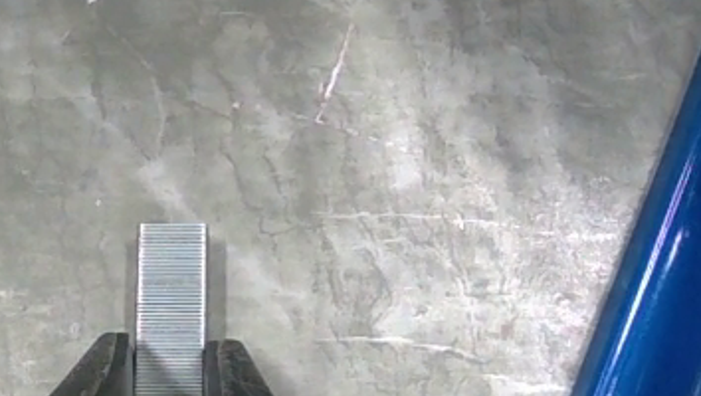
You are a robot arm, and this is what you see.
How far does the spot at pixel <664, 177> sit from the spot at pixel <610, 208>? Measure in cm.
1.0cm
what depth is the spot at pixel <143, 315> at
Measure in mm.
150mm
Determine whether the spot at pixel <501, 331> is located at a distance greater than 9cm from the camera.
yep
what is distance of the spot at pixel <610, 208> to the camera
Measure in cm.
16.7cm
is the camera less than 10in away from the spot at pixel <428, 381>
yep
